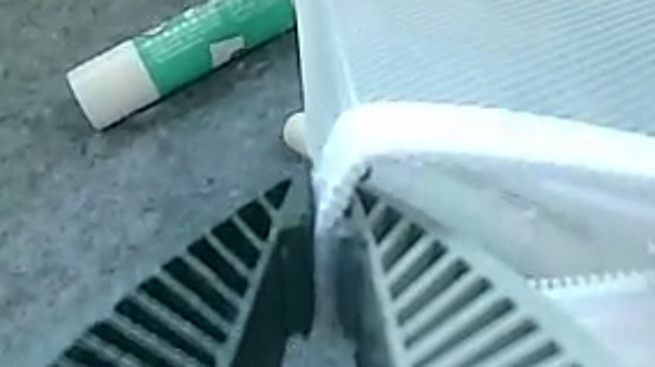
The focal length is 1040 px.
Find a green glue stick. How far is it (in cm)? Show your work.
Pixel: (178, 51)
Edges: (175, 20), (204, 75)
Span in pixels = √((204 − 175)² + (75 − 20)²) = 62 px
Actual span ≈ 1.9 cm
Distance = focal length × actual span / span in pixels = 1040 × 1.9 / 62 = 31.9 cm
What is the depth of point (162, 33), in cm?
32.4
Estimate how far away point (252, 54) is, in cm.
33.3
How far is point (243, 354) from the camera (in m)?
0.107
